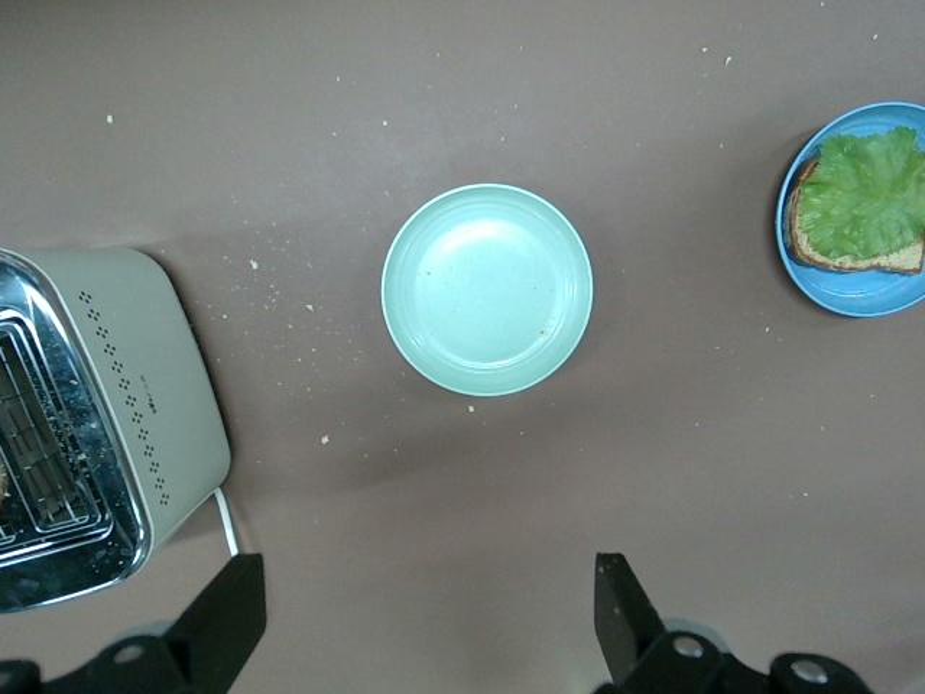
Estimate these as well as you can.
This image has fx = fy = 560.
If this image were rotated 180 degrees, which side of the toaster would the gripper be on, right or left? left
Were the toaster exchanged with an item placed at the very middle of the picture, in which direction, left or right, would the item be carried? left
